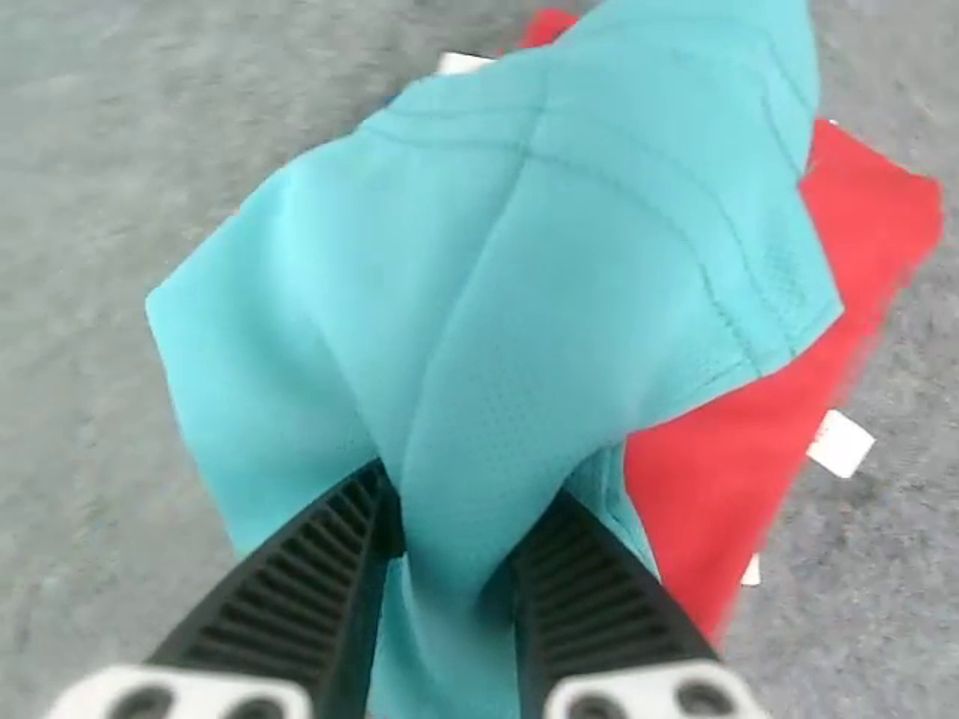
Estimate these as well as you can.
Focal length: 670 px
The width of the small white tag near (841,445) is 14 millimeters.
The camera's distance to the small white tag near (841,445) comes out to 191 millimeters.
